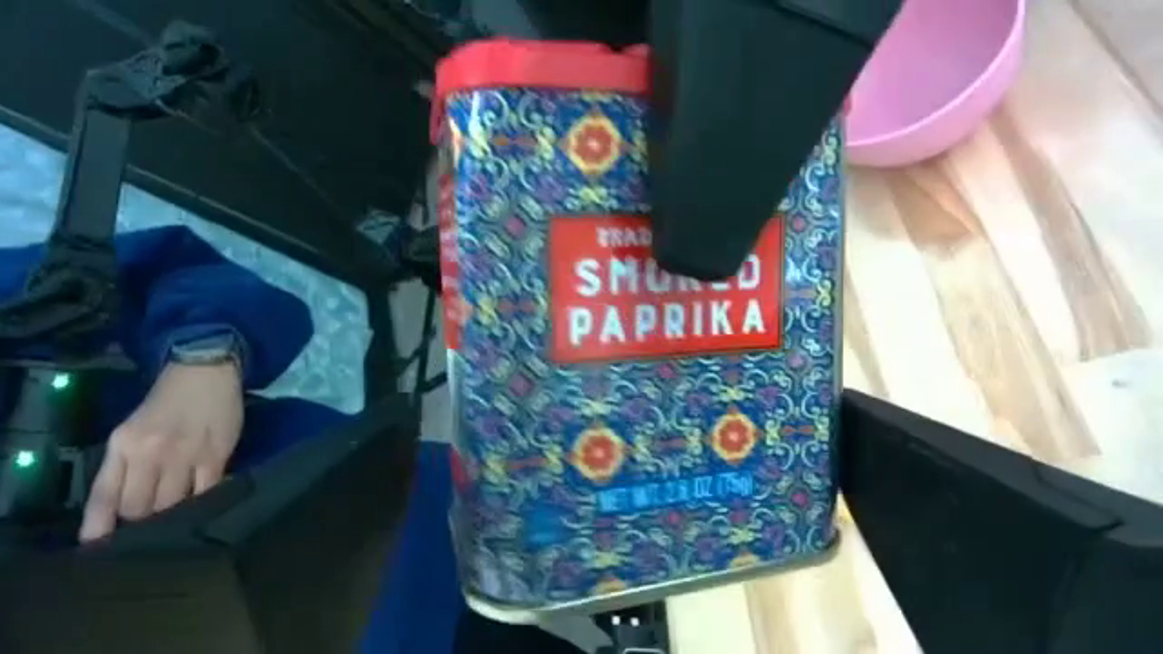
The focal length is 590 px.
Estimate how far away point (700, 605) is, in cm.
40.8
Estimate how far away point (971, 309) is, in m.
0.363
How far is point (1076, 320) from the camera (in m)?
0.324
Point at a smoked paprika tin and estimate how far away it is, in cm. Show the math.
Position in the image: (644, 380)
Endpoints: (634, 49), (651, 601)
Span in pixels = √((651 − 634)² + (601 − 49)²) = 552 px
Actual span ≈ 7.9 cm
Depth = focal length × actual span / span in pixels = 590 × 7.9 / 552 = 8.4 cm
